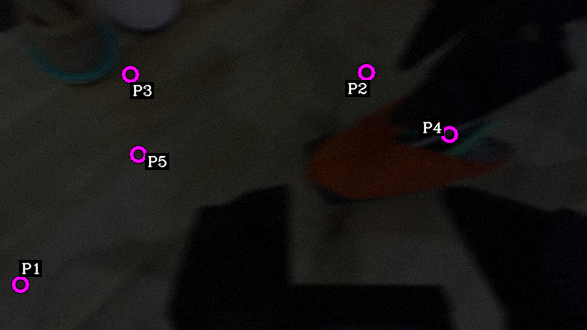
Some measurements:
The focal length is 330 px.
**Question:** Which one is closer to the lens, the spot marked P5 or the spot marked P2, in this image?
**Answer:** The spot marked P5 is in front.

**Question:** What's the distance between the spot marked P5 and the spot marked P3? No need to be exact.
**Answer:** Straight line: 93 millimeters.

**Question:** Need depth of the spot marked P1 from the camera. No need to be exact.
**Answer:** Depth: 288 millimeters.

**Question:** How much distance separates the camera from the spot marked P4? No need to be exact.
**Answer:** About 385 millimeters from the camera.

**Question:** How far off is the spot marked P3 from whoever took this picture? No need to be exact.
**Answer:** Roughly 365 millimeters from the viewpoint.

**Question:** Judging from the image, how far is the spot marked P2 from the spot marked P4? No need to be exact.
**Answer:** It's about 135 millimeters.

